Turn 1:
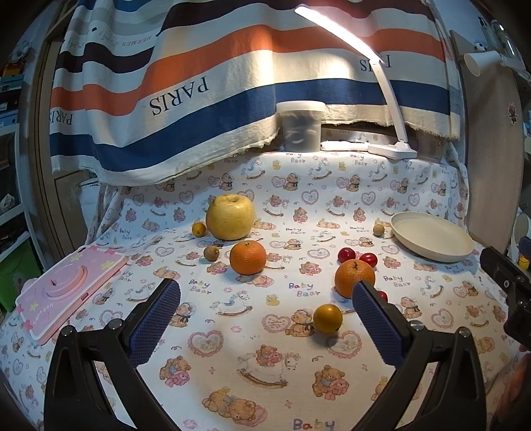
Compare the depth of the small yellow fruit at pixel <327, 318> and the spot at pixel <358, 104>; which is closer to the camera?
small yellow fruit at pixel <327, 318>
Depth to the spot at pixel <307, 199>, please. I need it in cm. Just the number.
41.4
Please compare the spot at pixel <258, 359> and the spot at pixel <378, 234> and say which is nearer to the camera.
spot at pixel <258, 359>
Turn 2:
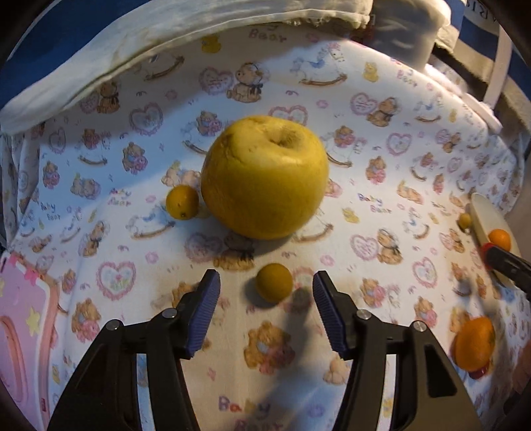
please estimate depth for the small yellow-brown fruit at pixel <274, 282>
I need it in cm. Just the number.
11.4
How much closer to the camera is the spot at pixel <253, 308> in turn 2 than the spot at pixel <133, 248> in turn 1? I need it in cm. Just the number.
25.5
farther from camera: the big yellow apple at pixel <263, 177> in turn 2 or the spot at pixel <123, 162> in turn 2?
spot at pixel <123, 162> in turn 2
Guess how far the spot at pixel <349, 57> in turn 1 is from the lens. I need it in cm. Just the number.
32.6
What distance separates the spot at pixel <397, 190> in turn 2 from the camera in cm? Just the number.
21.1
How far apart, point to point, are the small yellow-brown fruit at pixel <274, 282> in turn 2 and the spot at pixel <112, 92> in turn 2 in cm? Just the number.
21.0
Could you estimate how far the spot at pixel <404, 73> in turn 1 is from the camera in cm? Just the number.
27.9
